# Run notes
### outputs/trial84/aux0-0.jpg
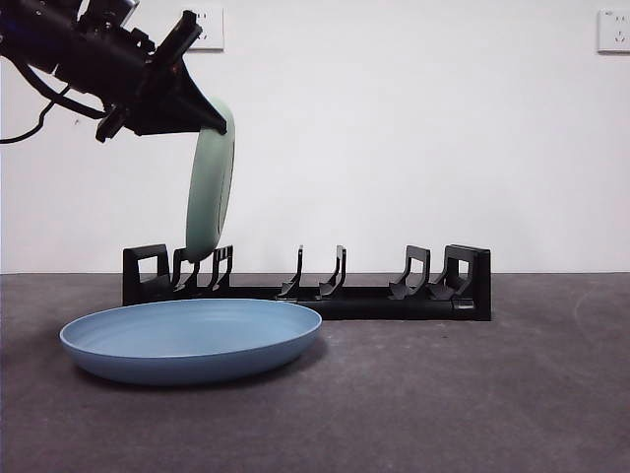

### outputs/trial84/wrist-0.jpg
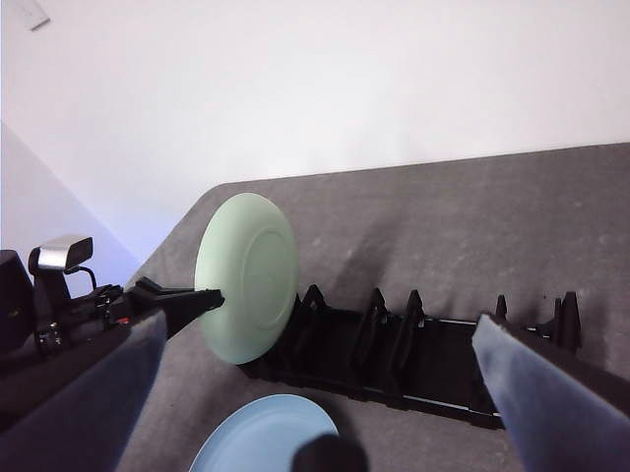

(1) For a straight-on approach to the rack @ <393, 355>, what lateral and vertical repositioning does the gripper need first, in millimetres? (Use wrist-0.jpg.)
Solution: Adjust 75 mm right and 215 mm down.
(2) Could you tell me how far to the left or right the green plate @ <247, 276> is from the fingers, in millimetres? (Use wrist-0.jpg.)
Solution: It comes to 80 mm left.
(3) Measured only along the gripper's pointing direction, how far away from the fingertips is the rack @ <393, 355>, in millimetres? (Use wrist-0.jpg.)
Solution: Around 273 mm forward.
